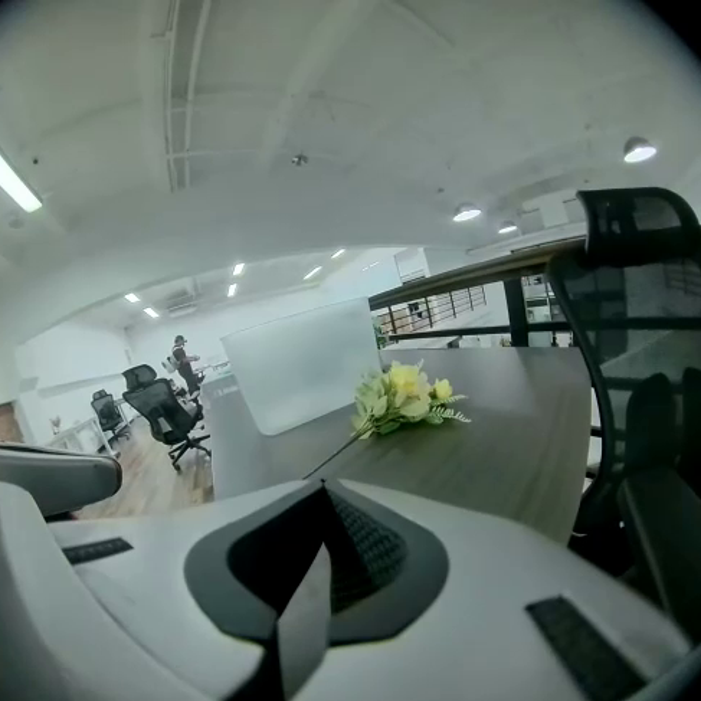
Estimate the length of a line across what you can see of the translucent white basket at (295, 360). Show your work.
True size ≈ 31.3 cm
Opposite edges: (240, 388), (374, 343)
Apparent size = √((374 − 240)² + (388 − 343)²) = 141 px
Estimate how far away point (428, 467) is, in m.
0.24
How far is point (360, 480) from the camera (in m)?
0.26
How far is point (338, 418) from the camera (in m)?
0.45
